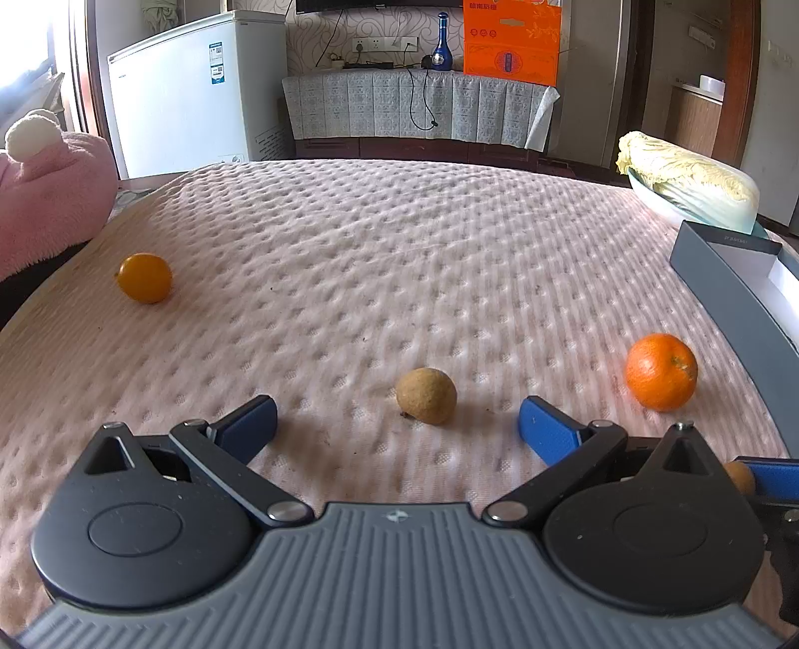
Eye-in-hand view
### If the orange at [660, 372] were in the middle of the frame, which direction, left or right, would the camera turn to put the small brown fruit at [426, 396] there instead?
left

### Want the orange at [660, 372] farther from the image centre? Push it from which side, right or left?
left

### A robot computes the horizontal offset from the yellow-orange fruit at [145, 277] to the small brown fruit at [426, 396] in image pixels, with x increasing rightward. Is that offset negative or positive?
positive

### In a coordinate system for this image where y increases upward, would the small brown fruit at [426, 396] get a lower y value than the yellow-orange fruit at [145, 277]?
yes

